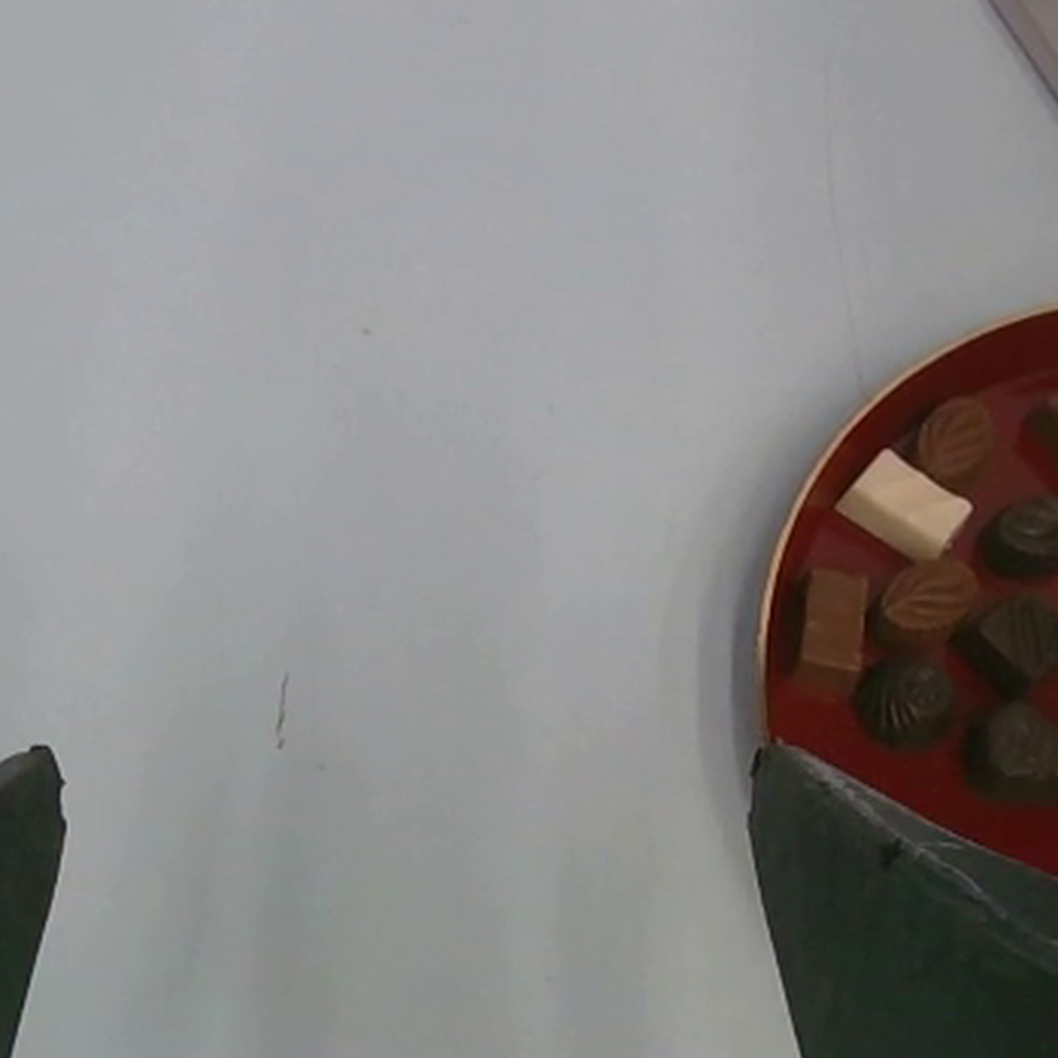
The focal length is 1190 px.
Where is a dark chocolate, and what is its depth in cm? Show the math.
Pixel: (1035, 538)
Opposite edges: (1039, 498), (1039, 577)
Size in pixels = 577 - 498 = 79 px
Real size ≈ 2.5 cm
Depth = focal length × real size / size in pixels = 1190 × 2.5 / 79 = 37.7 cm
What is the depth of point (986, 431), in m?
0.379
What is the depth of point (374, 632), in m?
0.377
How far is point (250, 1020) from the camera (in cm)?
33.0
